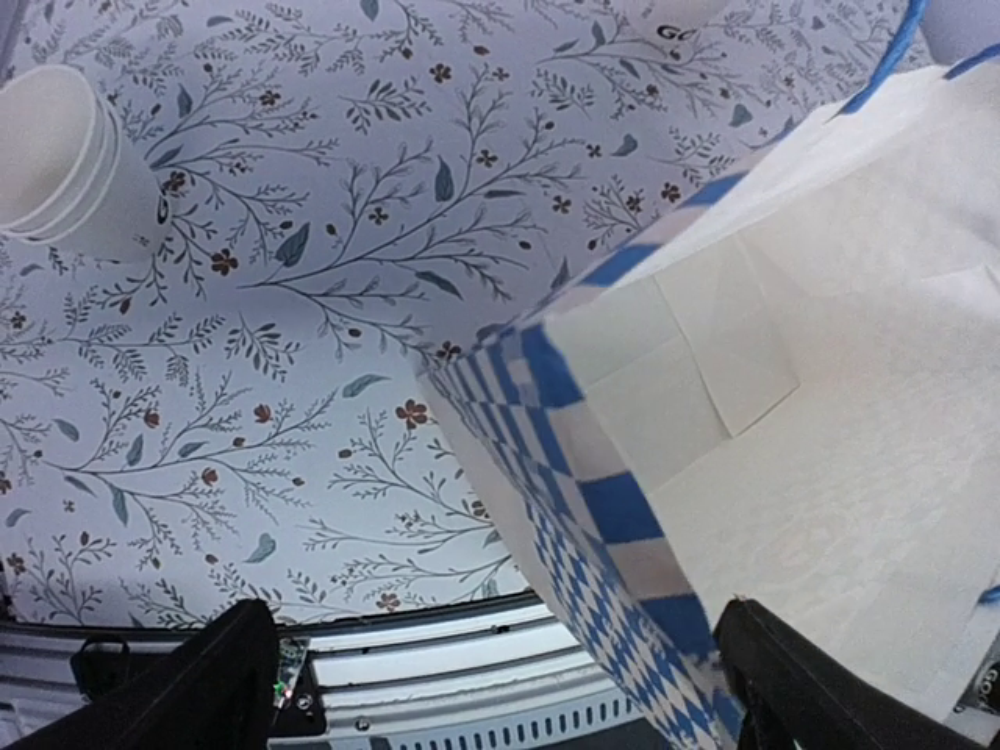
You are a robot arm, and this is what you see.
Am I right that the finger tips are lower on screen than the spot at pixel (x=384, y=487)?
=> yes
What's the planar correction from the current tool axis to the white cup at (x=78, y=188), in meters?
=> left: 0.195m, up: 0.083m
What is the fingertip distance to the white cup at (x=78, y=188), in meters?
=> 0.254m
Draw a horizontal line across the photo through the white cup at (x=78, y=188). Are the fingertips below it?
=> yes
